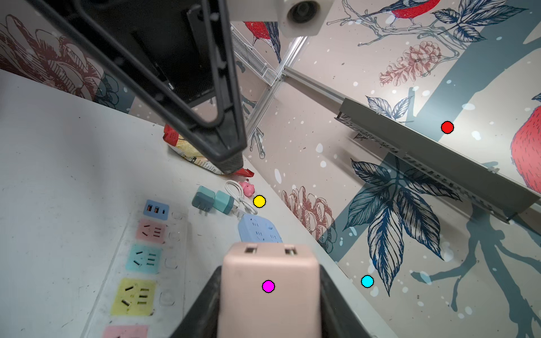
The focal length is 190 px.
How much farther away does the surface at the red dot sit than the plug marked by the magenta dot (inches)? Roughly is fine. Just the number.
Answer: 18
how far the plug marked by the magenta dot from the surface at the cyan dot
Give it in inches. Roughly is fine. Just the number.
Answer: 25
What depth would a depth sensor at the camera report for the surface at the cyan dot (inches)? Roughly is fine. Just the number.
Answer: 22
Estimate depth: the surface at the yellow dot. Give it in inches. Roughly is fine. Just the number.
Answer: 24
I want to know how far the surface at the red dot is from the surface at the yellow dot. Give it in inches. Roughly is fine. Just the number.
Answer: 22
